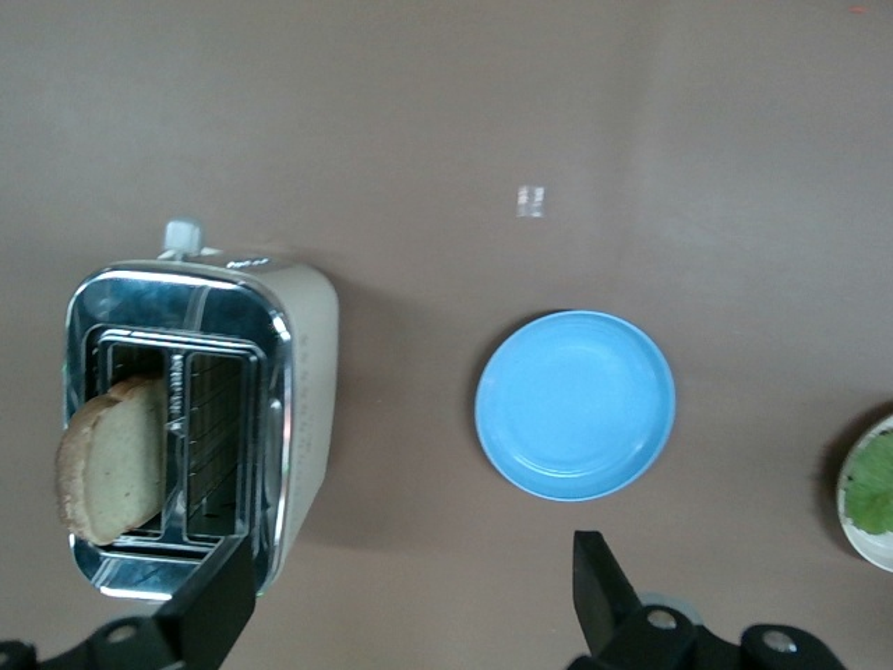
Operator: In image coordinates where y increases downward, which object has the smaller y value: the toaster near x=237, y=328 or the slice near x=109, y=459?
Robot: The toaster
Operator: Counting pixel columns from the left edge, does the toaster near x=237, y=328 come before the middle column?
Robot: Yes
Operator: If you read the photo like a line of Hebrew text, does the toaster near x=237, y=328 come after or before the middle?
Robot: After
Operator: With scissors working up from the picture's bottom, which of the toaster near x=237, y=328 or the slice near x=109, y=459 do they reach first?
Robot: The slice
Operator: If this image were rotated 180 degrees, which side of the slice near x=109, y=459 would the gripper be on, right or left?
Robot: Left
